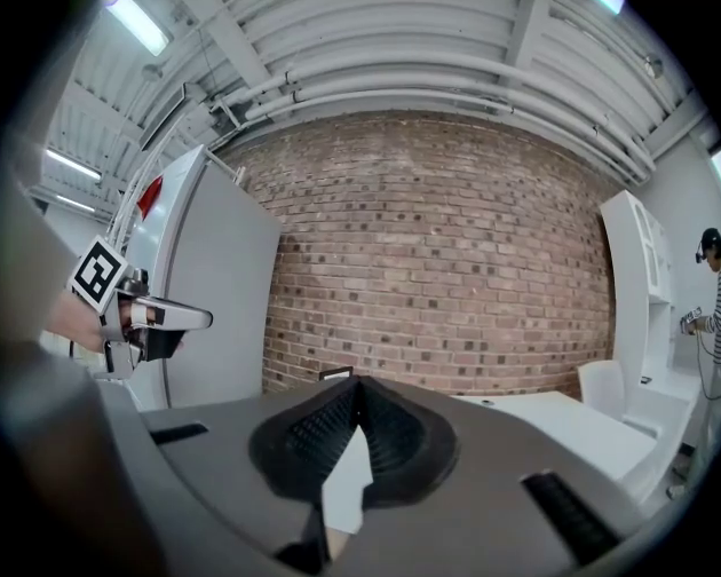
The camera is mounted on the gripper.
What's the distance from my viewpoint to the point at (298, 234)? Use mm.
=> 917 mm
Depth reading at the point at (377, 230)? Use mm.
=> 834 mm
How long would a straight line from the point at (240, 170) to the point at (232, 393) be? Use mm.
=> 1464 mm
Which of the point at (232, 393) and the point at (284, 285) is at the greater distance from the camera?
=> the point at (284, 285)
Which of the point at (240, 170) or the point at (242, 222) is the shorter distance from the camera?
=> the point at (242, 222)
